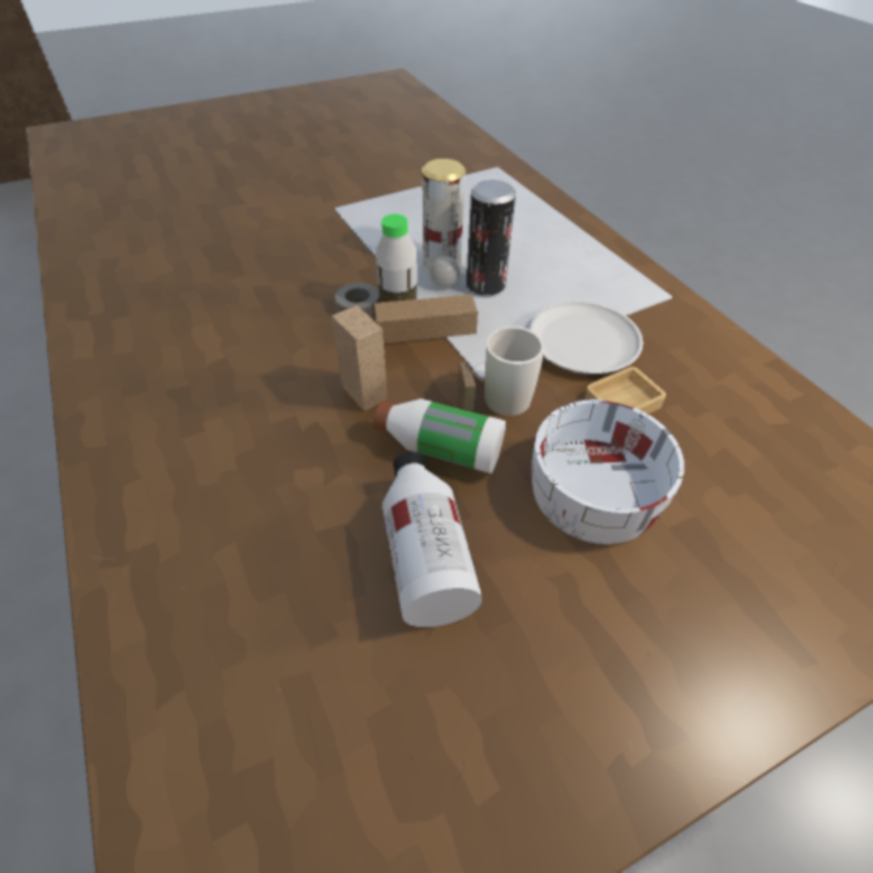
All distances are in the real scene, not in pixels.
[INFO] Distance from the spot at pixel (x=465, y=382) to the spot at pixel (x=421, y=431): 74 mm
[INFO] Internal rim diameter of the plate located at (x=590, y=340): 126 mm
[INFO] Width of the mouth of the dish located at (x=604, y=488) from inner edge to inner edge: 123 mm
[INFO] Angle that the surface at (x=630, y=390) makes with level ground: 1 degree
